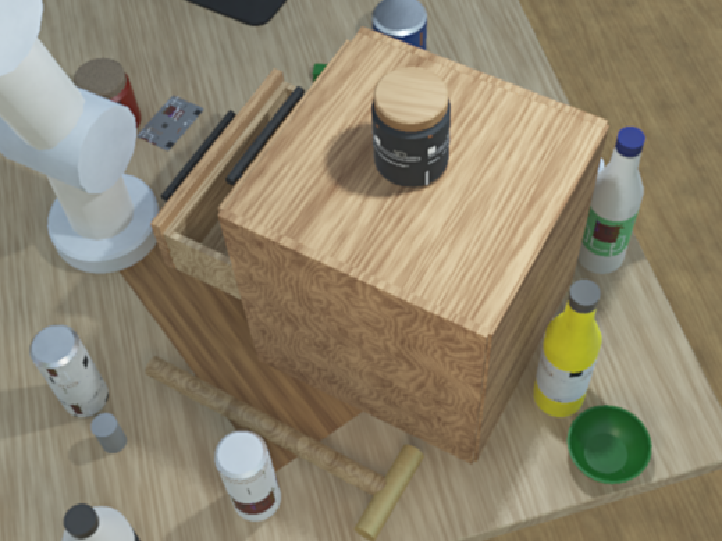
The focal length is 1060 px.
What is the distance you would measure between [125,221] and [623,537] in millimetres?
1037

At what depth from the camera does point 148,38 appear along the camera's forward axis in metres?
1.565

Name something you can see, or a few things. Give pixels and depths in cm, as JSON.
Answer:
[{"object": "bowl", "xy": [610, 444], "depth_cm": 118.8}, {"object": "can", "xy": [248, 474], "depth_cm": 105.4}, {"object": "jar", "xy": [411, 127], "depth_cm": 94.9}]

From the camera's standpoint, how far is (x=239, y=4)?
62.22 inches

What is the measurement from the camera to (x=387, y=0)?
1.432 metres

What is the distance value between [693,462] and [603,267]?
0.871 feet

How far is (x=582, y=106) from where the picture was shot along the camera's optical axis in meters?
2.342

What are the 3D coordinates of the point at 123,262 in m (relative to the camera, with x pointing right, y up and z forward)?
(-0.297, 0.010, 1.335)

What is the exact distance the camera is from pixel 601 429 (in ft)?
3.921

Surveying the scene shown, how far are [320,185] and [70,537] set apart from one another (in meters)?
0.408

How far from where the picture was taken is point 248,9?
1.575m

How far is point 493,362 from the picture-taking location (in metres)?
1.002

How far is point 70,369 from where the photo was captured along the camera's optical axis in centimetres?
114.6

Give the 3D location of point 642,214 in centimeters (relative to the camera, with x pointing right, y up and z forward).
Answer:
(58.6, 11.6, 217.8)
